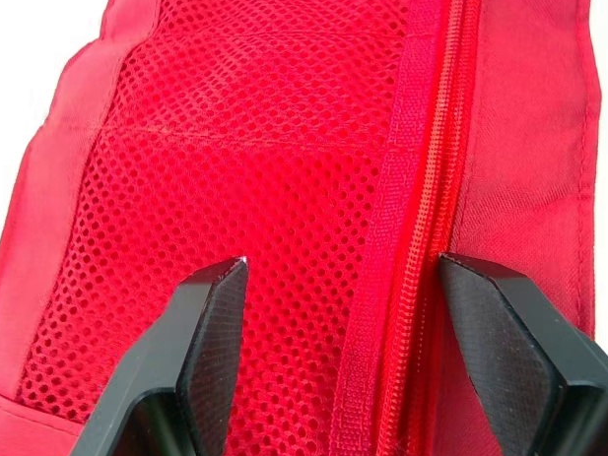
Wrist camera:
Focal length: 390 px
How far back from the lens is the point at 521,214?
4.1 in

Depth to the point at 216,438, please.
2.7 in

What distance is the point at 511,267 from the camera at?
3.9 in

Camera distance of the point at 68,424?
4.5 in

